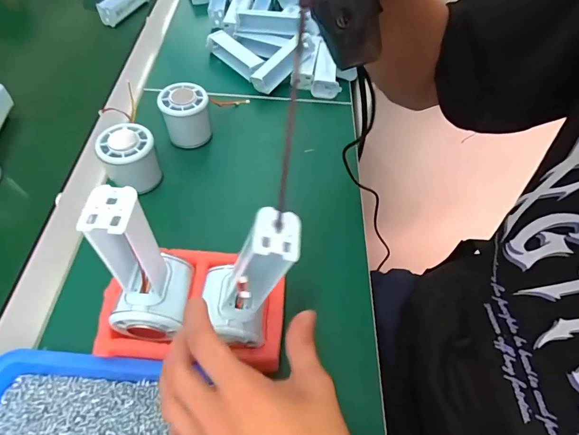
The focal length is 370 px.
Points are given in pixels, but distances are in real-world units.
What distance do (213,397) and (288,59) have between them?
45.5 cm

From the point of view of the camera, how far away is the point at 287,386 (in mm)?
216

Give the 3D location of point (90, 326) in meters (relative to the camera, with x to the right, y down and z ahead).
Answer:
(-0.187, 0.103, 0.350)

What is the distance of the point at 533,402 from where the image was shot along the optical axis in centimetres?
27.7

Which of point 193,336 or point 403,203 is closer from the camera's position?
point 193,336

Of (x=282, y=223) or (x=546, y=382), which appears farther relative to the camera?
(x=546, y=382)

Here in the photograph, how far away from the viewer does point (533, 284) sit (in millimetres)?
274

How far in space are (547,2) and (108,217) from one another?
0.293 metres

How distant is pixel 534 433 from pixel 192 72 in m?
0.648

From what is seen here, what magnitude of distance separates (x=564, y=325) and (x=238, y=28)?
558 mm

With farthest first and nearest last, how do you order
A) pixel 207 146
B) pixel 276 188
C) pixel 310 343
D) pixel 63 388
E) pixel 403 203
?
pixel 403 203
pixel 276 188
pixel 207 146
pixel 63 388
pixel 310 343

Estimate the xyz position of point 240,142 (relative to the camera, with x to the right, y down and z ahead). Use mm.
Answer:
(-66, -103, 508)

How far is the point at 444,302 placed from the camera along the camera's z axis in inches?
16.40

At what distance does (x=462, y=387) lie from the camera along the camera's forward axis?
0.342 m

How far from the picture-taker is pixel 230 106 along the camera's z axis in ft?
1.673

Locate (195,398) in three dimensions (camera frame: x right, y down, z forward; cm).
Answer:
(-5.4, 10.4, 21.3)

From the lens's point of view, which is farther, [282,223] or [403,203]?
[403,203]

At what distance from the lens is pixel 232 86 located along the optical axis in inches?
23.04

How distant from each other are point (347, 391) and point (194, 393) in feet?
0.922

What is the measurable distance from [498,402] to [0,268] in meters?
0.577

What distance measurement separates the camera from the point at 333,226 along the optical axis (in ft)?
1.809

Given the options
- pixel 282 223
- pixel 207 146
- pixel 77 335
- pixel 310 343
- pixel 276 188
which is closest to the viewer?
pixel 282 223

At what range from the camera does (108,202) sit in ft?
0.700
